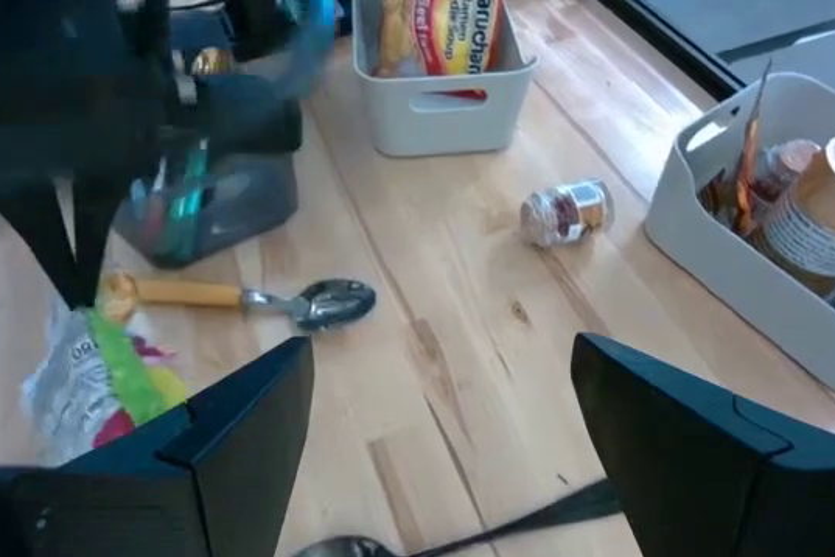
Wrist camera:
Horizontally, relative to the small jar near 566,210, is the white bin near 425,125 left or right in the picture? left
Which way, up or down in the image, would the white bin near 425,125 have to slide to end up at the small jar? down
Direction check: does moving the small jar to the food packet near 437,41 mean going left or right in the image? left
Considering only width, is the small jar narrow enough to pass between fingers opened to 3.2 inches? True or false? true
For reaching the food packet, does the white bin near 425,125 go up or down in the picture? up
